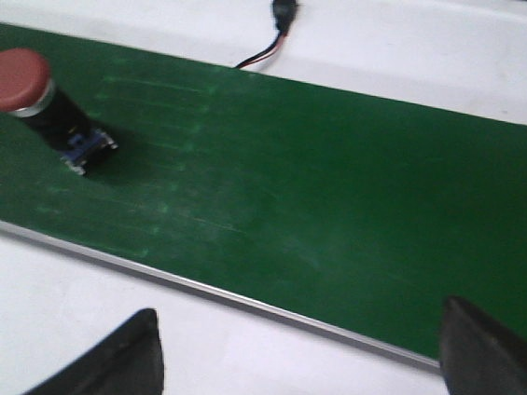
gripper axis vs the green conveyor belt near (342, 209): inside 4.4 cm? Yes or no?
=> yes
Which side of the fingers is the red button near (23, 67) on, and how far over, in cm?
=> left: 13.6 cm
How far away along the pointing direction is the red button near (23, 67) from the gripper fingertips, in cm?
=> ~14.2 cm
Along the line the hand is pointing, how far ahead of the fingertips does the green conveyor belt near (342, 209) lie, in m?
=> ~0.151 m
